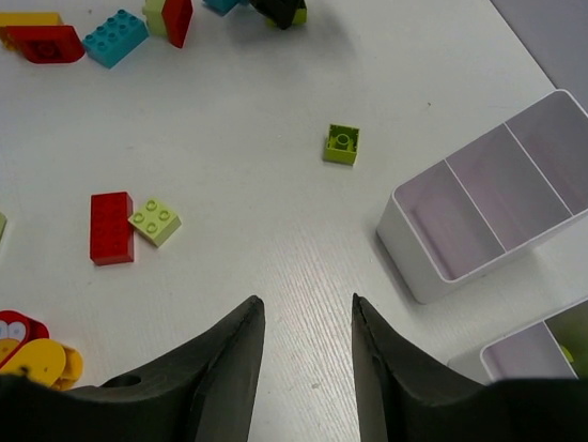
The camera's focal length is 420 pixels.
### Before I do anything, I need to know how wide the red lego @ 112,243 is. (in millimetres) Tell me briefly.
34 mm or so.

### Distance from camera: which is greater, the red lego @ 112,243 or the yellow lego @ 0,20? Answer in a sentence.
The yellow lego is the more distant one.

